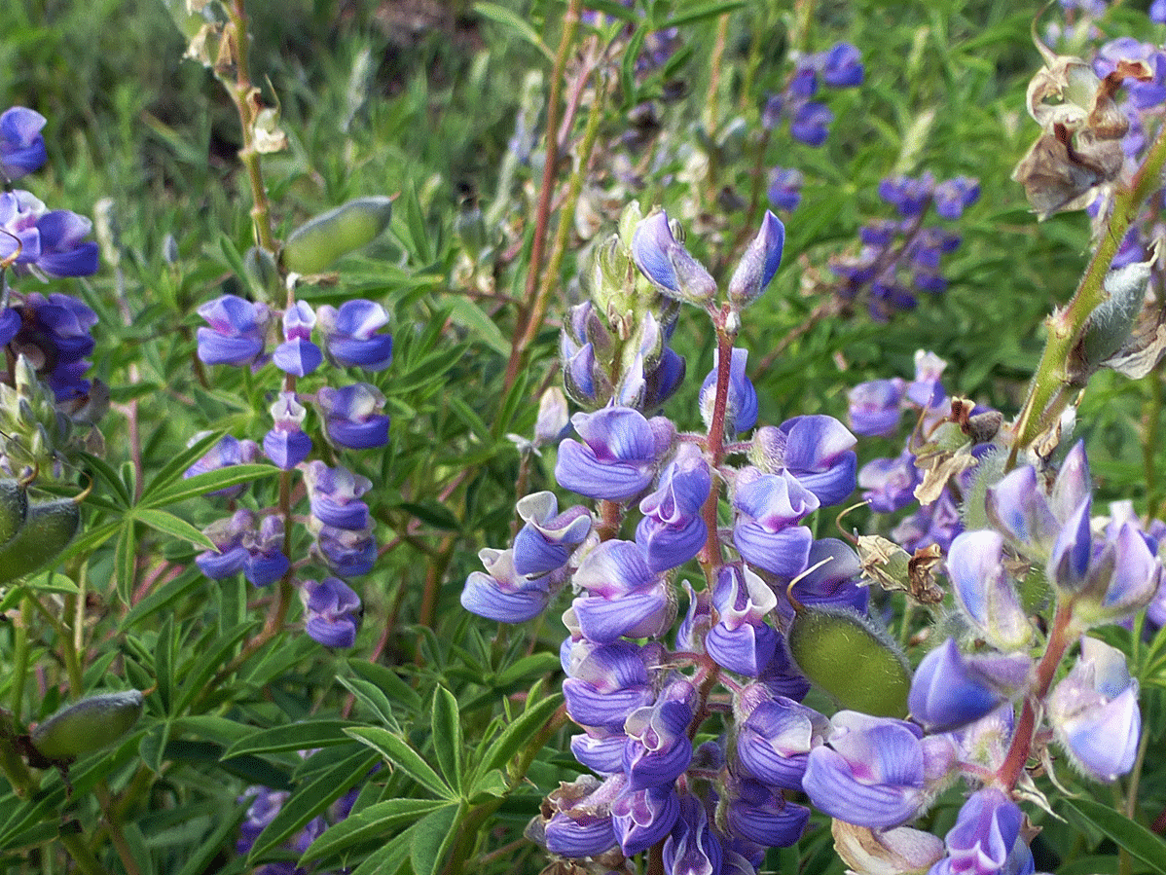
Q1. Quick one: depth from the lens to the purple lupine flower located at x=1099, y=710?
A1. 18.2 centimetres

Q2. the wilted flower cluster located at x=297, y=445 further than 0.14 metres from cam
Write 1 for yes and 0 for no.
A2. 1

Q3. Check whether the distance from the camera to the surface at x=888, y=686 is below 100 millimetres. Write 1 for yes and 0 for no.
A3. 0

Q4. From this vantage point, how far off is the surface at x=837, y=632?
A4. 21.0 centimetres

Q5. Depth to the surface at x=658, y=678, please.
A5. 22.8 centimetres

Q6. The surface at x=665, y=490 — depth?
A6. 21.4 centimetres

